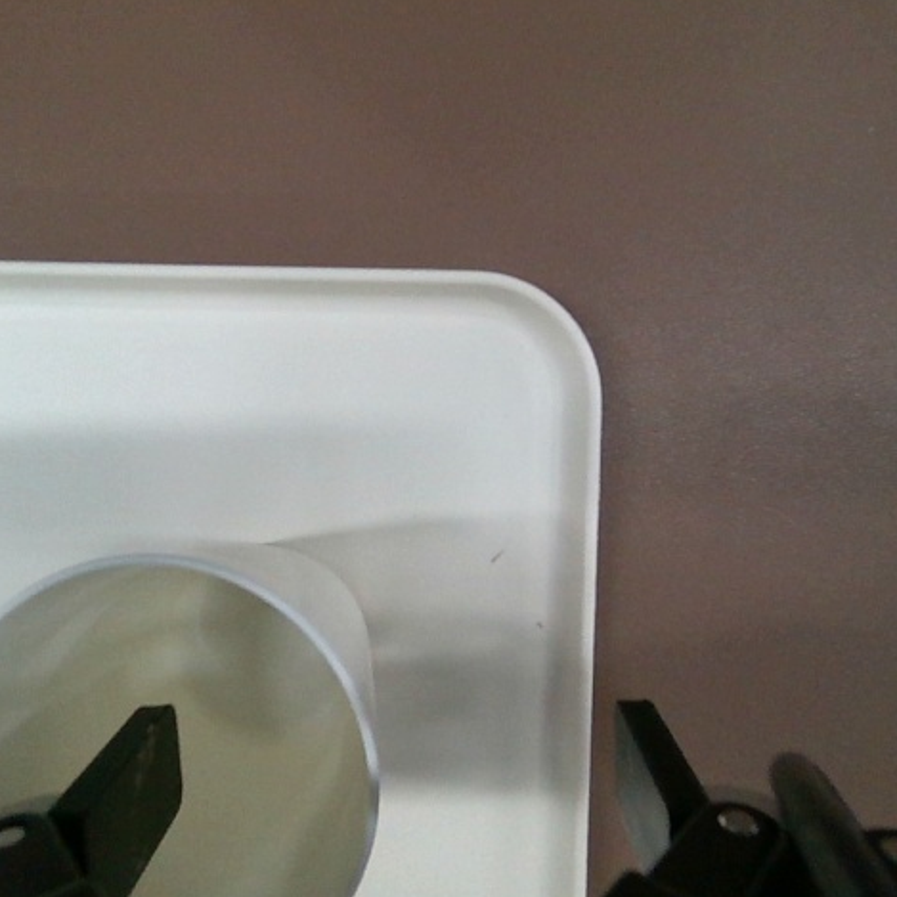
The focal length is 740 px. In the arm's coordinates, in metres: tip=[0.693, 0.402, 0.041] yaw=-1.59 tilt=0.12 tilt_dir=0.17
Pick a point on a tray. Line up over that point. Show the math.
Tray: pixel (394, 427)
Spot straight below the gripper: (395, 714)
Gap right in the image ≈ -0.003 m
Gap up in the image ≈ 0.064 m
Image right, in the arm's axes = (cos(yaw), sin(yaw)) = (cos(-1.59), sin(-1.59)) = (-0.019, -1.000)
Image up, in the arm's axes = (-sin(yaw), cos(yaw)) = (1.000, -0.019)
Move = gap right × image right + gap up × image up = -0.003 × (-0.019, -1.000) + 0.064 × (1.000, -0.019) = (0.064, 0.002) m
Goal = tip + move = (0.693, 0.402) + (0.064, 0.002) = (0.757, 0.404) m
Length of the move = √(0.064² + 0.002²) = 0.064 m
Lined up before moving (within 0.02 m)? 0.064 ≥ 0.02, so no
